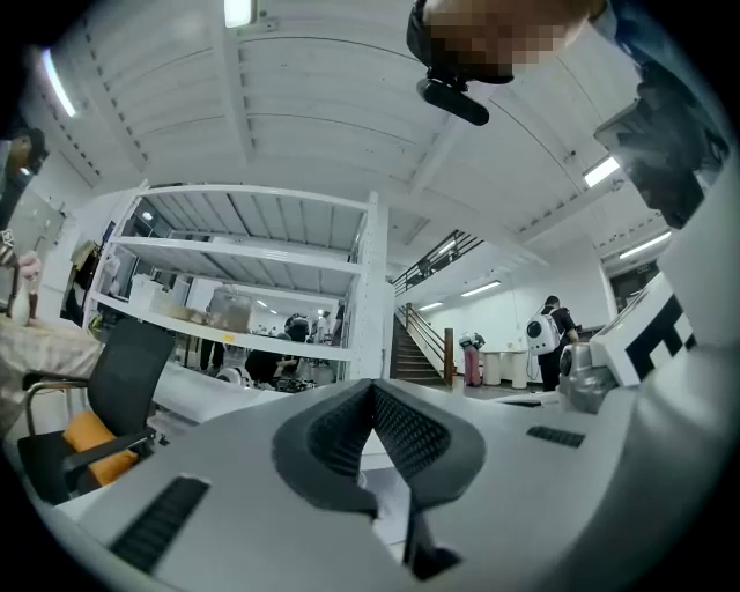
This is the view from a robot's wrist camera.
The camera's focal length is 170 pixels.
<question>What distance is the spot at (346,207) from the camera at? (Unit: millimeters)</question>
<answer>Depth: 959 millimeters.</answer>
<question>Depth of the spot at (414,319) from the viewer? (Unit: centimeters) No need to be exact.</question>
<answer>495 centimeters.</answer>
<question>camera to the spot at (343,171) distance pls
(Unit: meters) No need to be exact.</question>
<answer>Around 1.68 meters.</answer>
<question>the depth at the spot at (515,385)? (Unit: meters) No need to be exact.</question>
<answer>2.53 meters, roughly.</answer>
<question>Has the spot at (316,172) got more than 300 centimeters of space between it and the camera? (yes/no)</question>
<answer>no</answer>
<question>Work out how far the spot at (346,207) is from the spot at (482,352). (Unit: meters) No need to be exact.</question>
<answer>~4.04 meters</answer>
